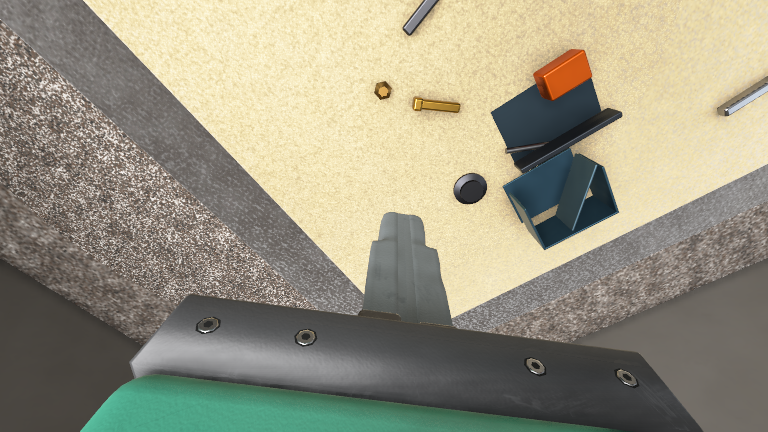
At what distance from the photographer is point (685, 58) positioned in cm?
39.1

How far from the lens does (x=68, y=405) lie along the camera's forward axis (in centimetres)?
123.7

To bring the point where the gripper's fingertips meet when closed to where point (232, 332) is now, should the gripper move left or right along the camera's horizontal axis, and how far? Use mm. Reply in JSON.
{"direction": "left", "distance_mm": 40}

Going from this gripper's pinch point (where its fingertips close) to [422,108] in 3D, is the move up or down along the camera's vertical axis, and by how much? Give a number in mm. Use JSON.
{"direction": "up", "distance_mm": 138}

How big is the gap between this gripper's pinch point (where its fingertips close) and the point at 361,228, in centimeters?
32.3

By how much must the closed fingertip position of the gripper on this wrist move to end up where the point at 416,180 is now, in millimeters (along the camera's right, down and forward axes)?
(37, -57, 286)

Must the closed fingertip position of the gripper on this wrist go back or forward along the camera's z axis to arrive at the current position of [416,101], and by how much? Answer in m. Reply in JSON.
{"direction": "forward", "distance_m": 0.219}

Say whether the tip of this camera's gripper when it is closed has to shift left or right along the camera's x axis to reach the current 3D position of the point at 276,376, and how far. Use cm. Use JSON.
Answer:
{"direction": "left", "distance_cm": 2.8}

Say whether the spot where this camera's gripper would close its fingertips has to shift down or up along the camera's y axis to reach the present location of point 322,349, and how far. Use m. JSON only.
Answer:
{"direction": "down", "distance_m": 0.020}

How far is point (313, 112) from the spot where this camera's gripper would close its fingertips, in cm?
28.7

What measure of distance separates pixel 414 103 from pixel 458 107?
0.06m

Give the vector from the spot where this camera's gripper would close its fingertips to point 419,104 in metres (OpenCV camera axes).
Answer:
(0.034, -0.141, 0.221)

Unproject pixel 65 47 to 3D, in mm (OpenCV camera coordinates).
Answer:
(-354, -188, 358)

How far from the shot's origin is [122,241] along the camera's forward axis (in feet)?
4.21

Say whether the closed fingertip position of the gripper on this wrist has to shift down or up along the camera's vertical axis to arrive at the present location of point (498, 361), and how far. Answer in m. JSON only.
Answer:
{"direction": "down", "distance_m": 0.024}

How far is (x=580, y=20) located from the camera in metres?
0.36

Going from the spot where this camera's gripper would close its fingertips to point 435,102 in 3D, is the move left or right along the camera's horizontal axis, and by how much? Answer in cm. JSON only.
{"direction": "right", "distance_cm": 5.4}

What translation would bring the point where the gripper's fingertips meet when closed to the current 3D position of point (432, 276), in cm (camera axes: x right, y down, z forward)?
(0.9, 1.4, -4.8)
